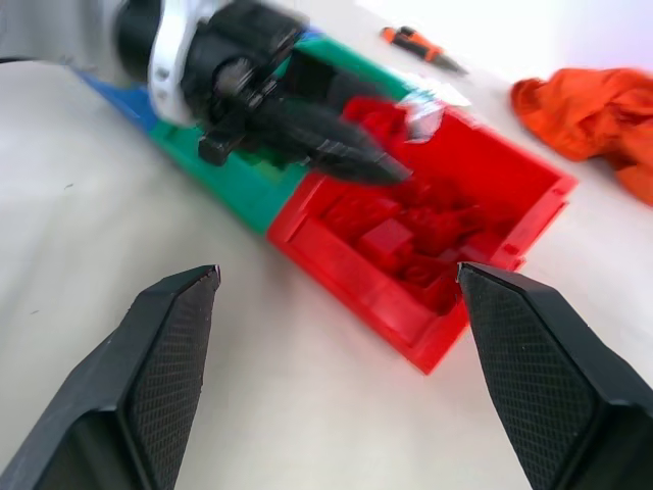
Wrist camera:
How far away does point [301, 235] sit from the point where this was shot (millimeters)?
Approx. 235 millimeters.

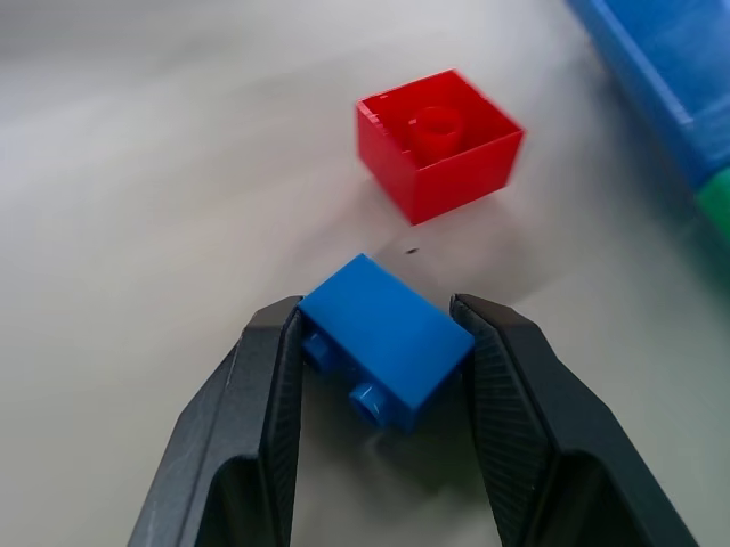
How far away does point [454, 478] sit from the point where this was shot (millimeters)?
Approx. 92 millimeters.

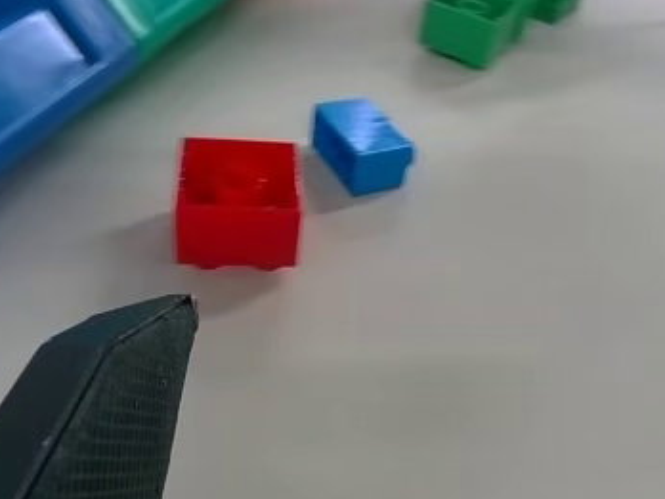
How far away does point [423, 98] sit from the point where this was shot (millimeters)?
Approx. 283 millimeters.

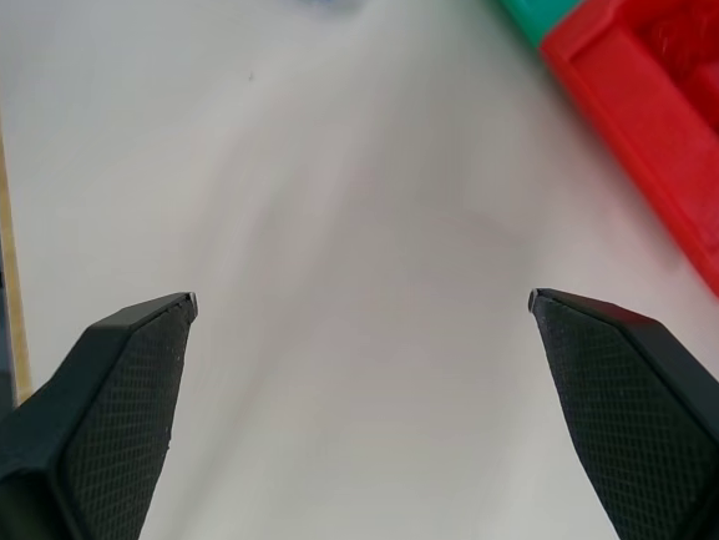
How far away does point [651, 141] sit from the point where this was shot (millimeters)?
Approx. 182 millimeters.

